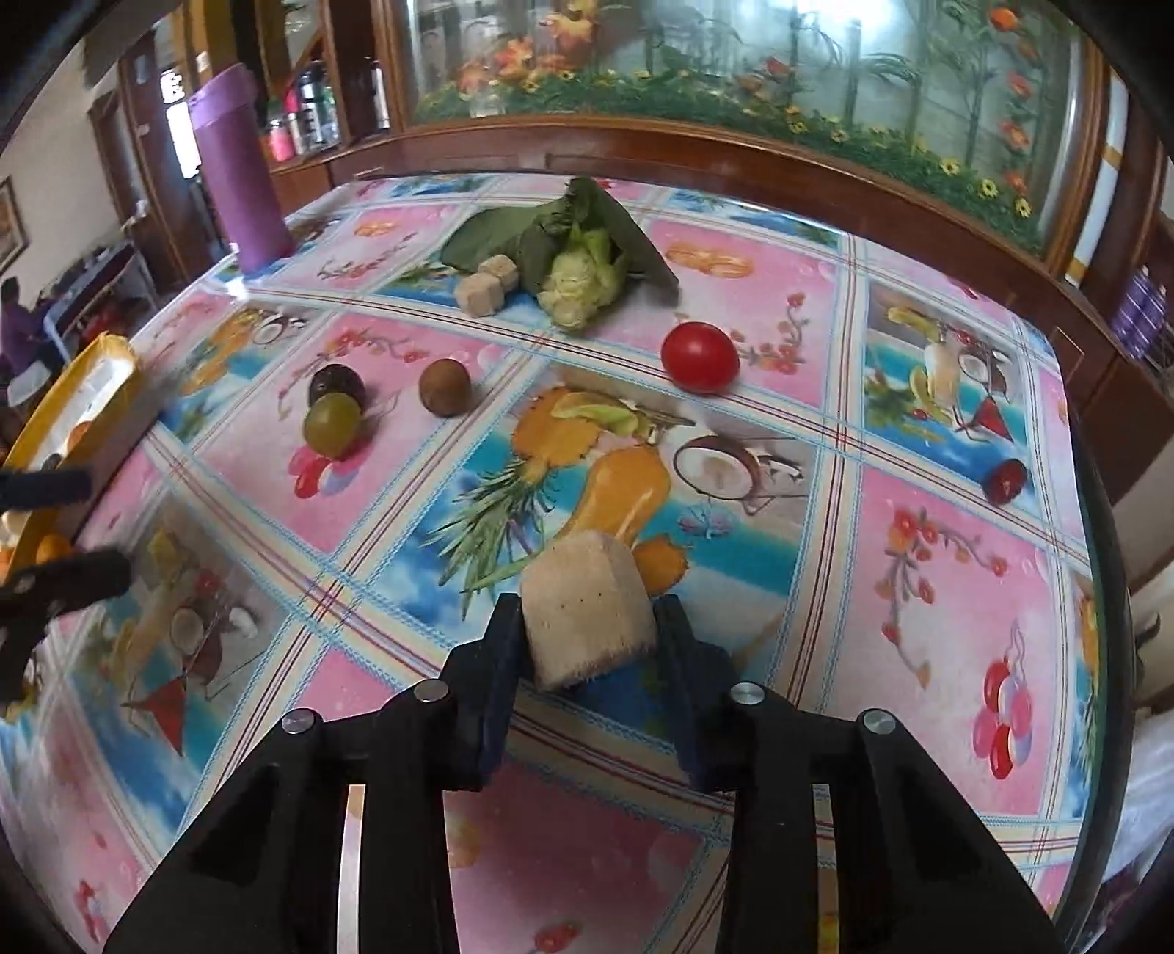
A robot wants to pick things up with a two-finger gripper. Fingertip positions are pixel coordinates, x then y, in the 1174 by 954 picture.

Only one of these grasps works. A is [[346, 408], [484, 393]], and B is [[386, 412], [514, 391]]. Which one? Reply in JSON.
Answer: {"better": "B", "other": "blocked"}

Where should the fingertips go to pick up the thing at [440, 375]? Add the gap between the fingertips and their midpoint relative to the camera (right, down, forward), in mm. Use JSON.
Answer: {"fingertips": [[395, 420], [502, 381]], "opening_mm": 47, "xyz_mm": [-55, -37, 177]}

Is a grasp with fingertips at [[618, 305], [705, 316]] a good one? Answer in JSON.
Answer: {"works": false, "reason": "misses"}

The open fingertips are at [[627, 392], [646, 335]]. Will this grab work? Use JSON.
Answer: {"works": false, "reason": "slips"}

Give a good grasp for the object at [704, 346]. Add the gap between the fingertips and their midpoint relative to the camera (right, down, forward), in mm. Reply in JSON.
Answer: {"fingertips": [[646, 363], [747, 382]], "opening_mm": 45, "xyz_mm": [48, -50, 183]}

